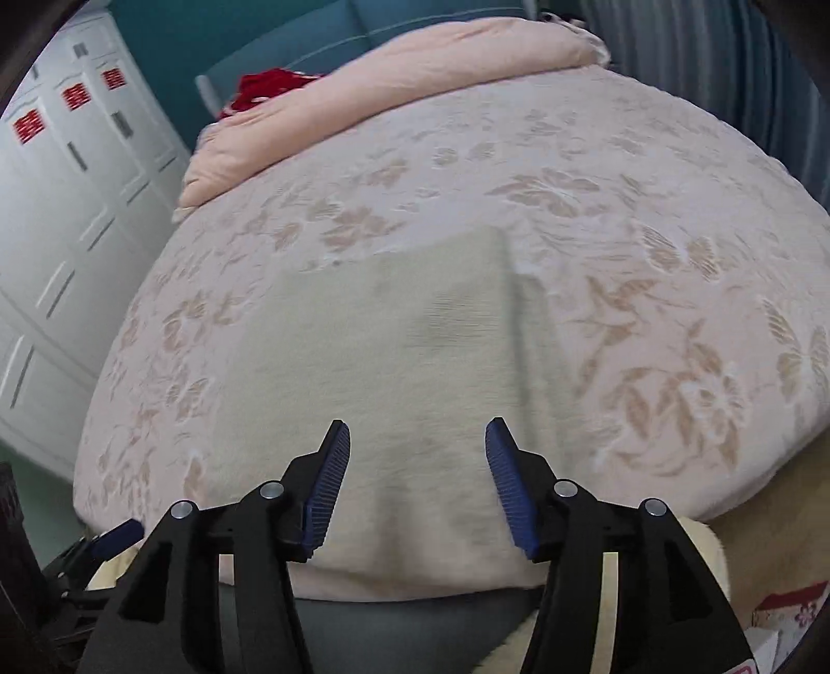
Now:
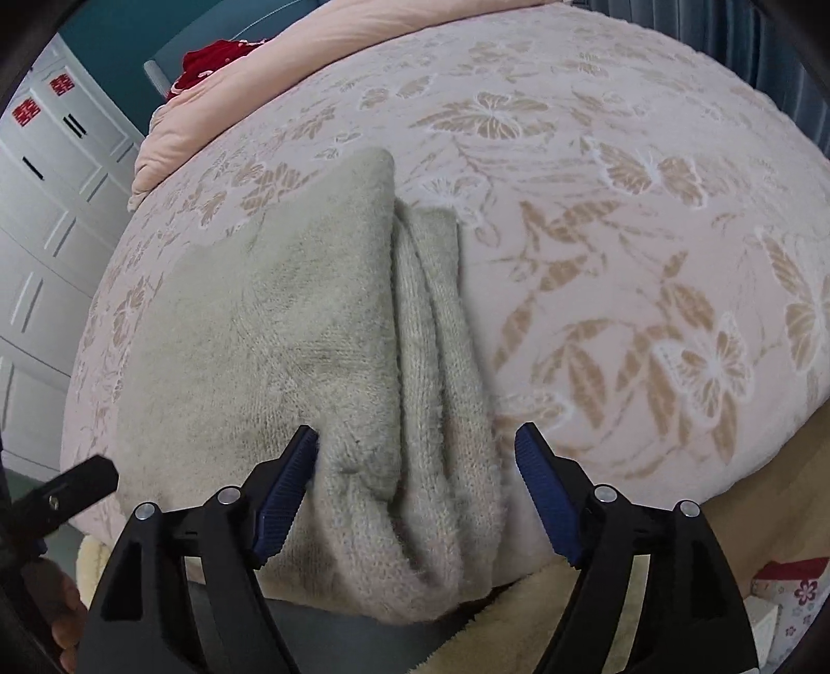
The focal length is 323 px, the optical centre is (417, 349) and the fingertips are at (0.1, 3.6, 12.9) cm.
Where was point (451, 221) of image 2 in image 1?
[537, 287]
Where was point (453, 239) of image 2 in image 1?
[544, 303]
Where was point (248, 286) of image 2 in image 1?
[392, 328]
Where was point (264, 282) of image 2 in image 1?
[412, 329]
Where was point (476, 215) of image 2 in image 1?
[555, 284]
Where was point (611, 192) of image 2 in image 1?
[652, 271]
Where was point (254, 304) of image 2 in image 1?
[402, 345]
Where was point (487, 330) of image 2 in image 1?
[569, 371]
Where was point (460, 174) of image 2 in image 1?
[539, 247]
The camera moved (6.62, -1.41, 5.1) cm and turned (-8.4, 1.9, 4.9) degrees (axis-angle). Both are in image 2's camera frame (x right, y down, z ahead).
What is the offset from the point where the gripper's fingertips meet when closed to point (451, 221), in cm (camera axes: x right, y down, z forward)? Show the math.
Same point in image 1: (537, 287)
Lens distortion: too large to triangulate
Estimated depth ≈ 20.1 cm
Right of the camera ≈ 2.2 cm
Down from the camera ≈ -8.5 cm
Offset = (right, down, depth) − fingertips = (2.2, -8.5, 20.1) − (0.1, 3.6, 12.9) = (2.1, -12.1, 7.2) cm
Is that point where the fingertips would close? no
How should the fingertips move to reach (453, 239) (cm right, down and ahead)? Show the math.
Same point in image 1: (544, 303)
Lens distortion: too large to triangulate
Estimated depth ≈ 18.9 cm
Right of the camera ≈ 2.2 cm
Down from the camera ≈ -6.7 cm
Offset = (right, down, depth) − fingertips = (2.2, -6.7, 18.9) − (0.1, 3.6, 12.9) = (2.1, -10.3, 6.0) cm
Is that point where the fingertips would close? no
